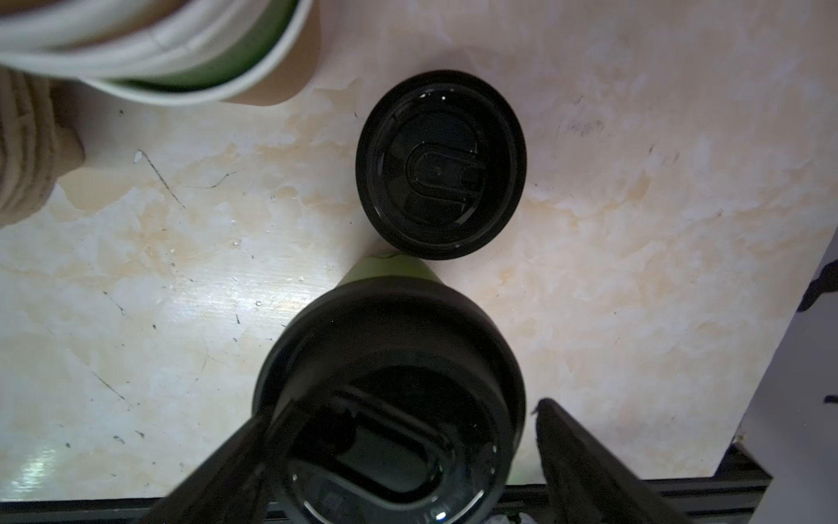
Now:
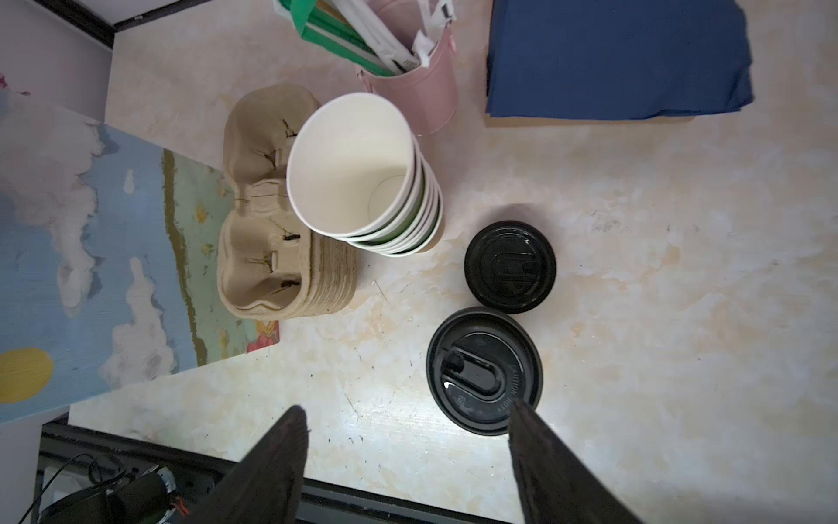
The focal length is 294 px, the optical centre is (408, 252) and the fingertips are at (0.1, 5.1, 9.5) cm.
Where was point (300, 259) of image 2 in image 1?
out of view
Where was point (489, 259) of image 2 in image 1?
[406, 150]
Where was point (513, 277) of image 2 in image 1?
[441, 191]
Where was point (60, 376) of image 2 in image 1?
out of view
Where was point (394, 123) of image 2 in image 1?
out of view
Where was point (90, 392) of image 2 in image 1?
out of view
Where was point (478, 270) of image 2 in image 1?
[380, 168]
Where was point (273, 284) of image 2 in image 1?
out of view
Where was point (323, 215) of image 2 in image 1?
out of view
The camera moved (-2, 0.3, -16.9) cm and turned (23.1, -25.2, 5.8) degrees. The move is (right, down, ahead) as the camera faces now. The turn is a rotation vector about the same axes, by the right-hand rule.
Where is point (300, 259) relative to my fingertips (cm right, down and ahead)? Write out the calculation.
Match in image 1: out of view, so can't triangulate
Depth ≈ 26.6 cm
Right of the camera = (x - centre x) * depth / focal length = (300 - 408) * 26.6 / 294 = -9.8 cm
Down from the camera = (y - centre y) * depth / focal length = (259 - 252) * 26.6 / 294 = 0.6 cm
Offset = (right, down, depth) - fingertips = (-9.8, 0.6, 26.6) - (0.1, 5.1, 9.5) = (-9.9, -4.5, 17.1) cm
Between the fingers? no
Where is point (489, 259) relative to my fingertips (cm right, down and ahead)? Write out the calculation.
Match in image 1: (406, 150)
Lens distortion: small
Without the rotation = (406, 150) rotated by (-23.1, 25.2, -5.8) degrees = (537, 264)
Disparity in x = 537 - 489 = 48 px
Pixels from centre = 537 - 408 = 129 px
Depth = (focal length * move right - pixels from centre * move ahead) / disparity = (294 * (-2) - 129 * (-16.9)) / 48 = (-588 - (-2180.1)) / 48 = 1592.1 / 48 = 33.2 cm
Right of the camera = (x - centre x) * depth / focal length = (489 - 408) * 33.2 / 294 = 9.1 cm
Down from the camera = (y - centre y) * depth / focal length = (259 - 252) * 33.2 / 294 = 0.8 cm
Offset = (right, down, depth) - fingertips = (9.1, 0.8, 33.2) - (0.1, 5.1, 9.5) = (9.0, -4.3, 23.7) cm
Between the fingers? no
